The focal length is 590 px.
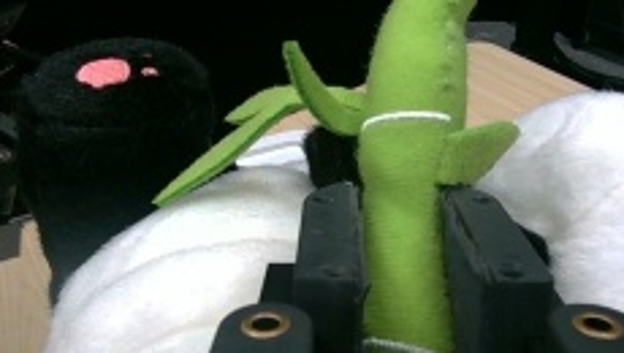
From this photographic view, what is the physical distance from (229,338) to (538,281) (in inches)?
1.52

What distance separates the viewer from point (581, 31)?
171.7cm

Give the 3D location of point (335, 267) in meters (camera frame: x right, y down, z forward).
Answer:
(0.003, 0.012, 0.077)

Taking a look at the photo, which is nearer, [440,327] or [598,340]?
[598,340]

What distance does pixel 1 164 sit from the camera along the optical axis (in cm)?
25.6

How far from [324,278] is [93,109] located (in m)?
0.075

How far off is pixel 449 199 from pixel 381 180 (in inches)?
0.55

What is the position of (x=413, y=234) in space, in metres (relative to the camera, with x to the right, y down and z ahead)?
(0.018, 0.010, 0.102)

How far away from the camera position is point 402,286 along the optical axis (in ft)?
0.319

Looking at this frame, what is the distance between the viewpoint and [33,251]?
47.9 centimetres

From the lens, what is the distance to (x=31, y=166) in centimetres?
13.1

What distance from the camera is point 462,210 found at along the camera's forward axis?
9.2cm

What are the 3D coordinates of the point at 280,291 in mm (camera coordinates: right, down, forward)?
(-4, 17, 86)

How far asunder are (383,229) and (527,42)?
1.766m

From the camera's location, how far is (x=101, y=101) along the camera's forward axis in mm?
127

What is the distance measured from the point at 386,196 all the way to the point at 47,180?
72 millimetres

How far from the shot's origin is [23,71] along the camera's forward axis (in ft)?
1.020

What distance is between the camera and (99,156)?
4.78 inches

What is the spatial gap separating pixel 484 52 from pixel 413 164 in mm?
593
